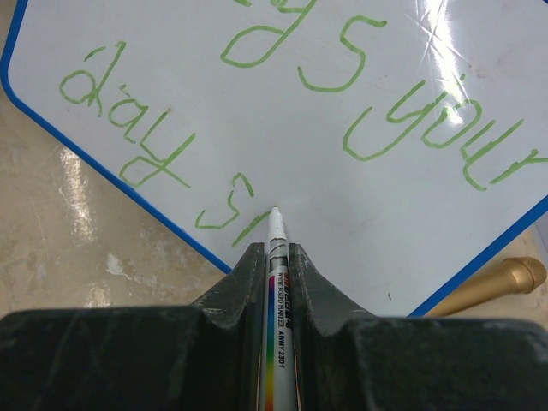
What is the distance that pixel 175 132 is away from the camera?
0.192m

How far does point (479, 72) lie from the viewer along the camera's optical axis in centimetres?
14.8

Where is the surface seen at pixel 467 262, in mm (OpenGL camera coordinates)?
(96, -26, -171)

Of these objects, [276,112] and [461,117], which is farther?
[276,112]

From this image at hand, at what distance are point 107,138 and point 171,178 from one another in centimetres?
4.8

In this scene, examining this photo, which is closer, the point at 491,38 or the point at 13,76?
the point at 491,38

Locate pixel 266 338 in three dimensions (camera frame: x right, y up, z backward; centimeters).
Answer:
(-0.4, -3.8, -10.0)

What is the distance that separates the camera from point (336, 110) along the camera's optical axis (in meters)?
0.167

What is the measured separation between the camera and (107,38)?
0.188 metres

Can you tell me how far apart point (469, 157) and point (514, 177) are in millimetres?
22

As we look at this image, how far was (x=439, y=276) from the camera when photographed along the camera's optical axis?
17.6 cm

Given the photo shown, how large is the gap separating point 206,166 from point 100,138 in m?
0.072

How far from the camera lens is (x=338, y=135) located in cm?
17.0

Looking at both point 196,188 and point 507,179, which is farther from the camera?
point 196,188

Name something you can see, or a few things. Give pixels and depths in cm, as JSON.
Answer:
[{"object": "marker", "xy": [276, 274], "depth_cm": 12.7}]

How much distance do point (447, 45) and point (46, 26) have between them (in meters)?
0.219

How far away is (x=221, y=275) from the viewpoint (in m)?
0.377

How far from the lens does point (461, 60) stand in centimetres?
14.9
